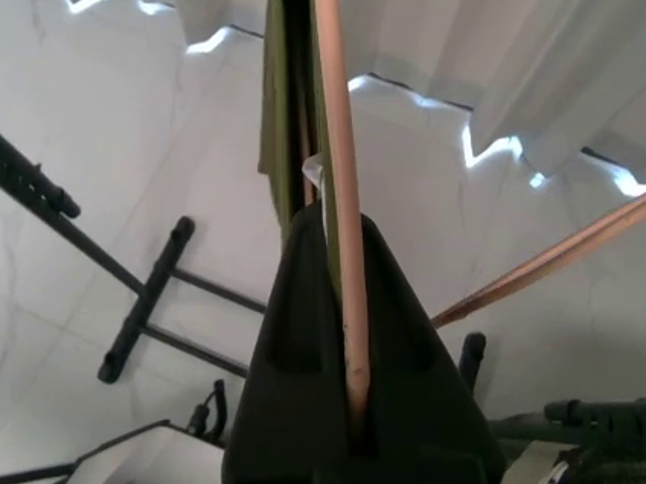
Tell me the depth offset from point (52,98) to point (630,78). About -33.7 centimetres.
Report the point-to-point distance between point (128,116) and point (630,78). approx 112.6 centimetres
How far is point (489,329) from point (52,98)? Roughly 125.7 centimetres.
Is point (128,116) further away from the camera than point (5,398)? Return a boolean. True
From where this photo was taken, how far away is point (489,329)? 114.1 centimetres or so.
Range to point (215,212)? Somewhere near 119.1 centimetres.
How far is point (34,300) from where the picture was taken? Its depth is about 109.3 centimetres.
